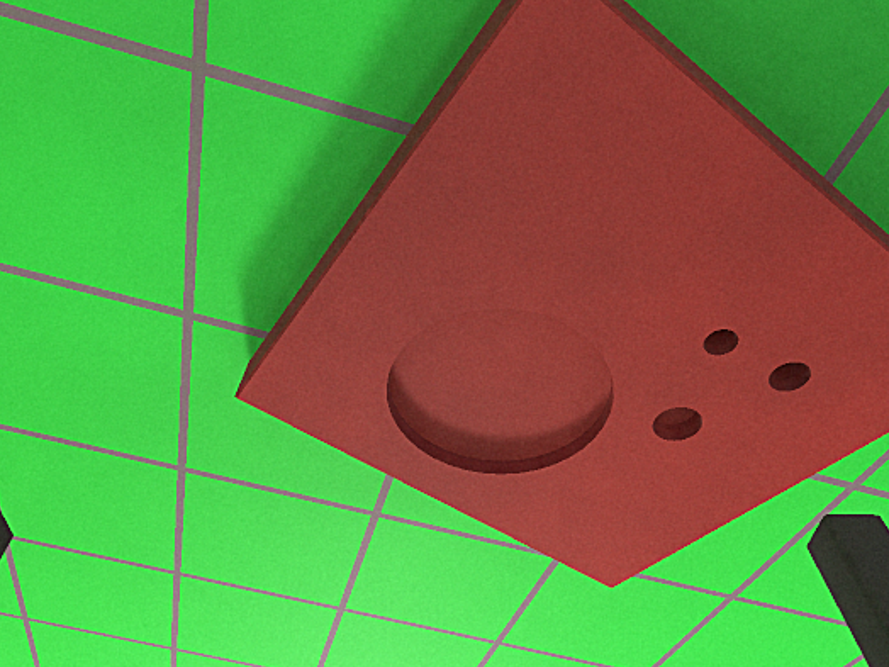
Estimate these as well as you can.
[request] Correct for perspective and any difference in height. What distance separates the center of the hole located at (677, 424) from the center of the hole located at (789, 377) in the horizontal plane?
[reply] 2.1 cm
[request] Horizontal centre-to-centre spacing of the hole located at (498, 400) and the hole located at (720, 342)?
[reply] 4.1 cm
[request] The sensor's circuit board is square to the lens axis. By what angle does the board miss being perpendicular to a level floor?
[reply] 52 deg
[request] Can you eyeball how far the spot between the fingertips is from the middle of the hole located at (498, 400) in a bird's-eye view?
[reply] 2.3 cm
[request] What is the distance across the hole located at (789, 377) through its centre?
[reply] 0.7 cm
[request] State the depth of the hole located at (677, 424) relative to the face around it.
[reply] 0.5 cm
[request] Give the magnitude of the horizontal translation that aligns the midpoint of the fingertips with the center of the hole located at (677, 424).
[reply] 5.3 cm
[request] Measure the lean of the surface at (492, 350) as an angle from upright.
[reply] 90 deg
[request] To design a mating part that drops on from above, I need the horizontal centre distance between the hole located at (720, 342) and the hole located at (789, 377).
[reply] 1.6 cm
